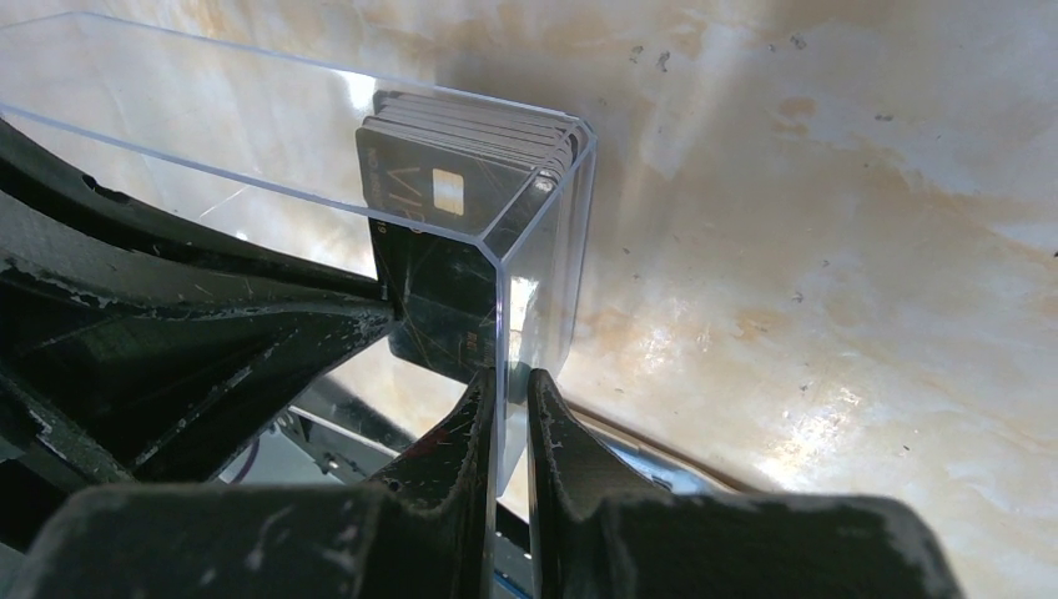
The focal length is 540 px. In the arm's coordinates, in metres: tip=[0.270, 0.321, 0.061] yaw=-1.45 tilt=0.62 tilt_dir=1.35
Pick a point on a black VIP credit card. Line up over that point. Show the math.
Black VIP credit card: pixel (464, 162)
Spot straight below the gripper: (561, 328)
Gap right in the image: about -0.018 m
Gap up in the image: about 0.056 m
Image right, in the arm's axes = (cos(yaw), sin(yaw)) = (cos(-1.45), sin(-1.45)) = (0.121, -0.993)
Image up, in the arm's axes = (-sin(yaw), cos(yaw)) = (0.993, 0.121)
Move = gap right * image right + gap up * image up = -0.018 * (0.121, -0.993) + 0.056 * (0.993, 0.121) = (0.053, 0.025) m
New position = tip + move = (0.270, 0.321) + (0.053, 0.025) = (0.323, 0.346) m
Distance to move = sqrt(0.053^2 + 0.025^2) = 0.059 m
Lined up to begin with (within 0.02 m)? 0.059 >= 0.02, so no
